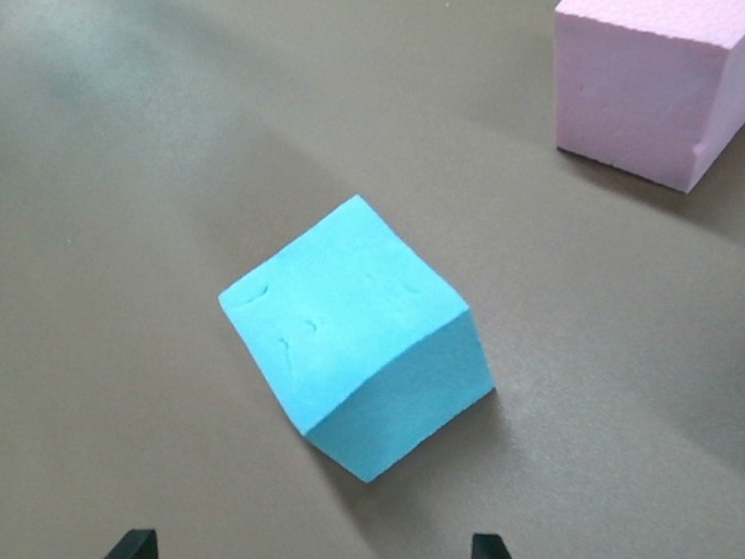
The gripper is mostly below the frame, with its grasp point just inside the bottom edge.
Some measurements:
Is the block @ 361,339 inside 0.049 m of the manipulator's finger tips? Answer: No
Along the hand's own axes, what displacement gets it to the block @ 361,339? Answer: 0.012 m right, 0.060 m up, 0.007 m forward
